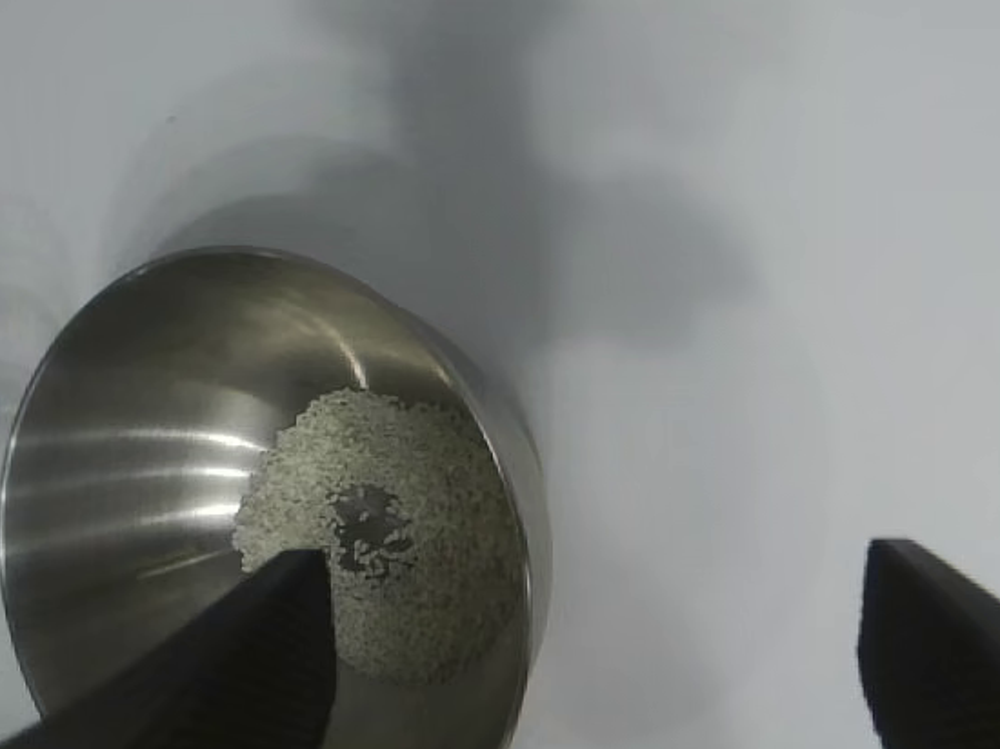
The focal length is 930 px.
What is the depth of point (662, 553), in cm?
33.3
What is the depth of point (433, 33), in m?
0.358
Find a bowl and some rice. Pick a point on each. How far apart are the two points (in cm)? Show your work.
Bowl: pixel (159, 399), depth ≈ 33.5 cm
Rice: pixel (384, 484), depth ≈ 36.2 cm
Gap in the image plane ≈ 8.2 cm
Depth gap = 36.2 - 33.5 = 2.7 cm
Straight-line distance = sqrt(gap in the image plane^2 + depth gap^2) = sqrt(8.2^2 + 2.7^2) = 8.6 cm
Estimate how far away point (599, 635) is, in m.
0.340
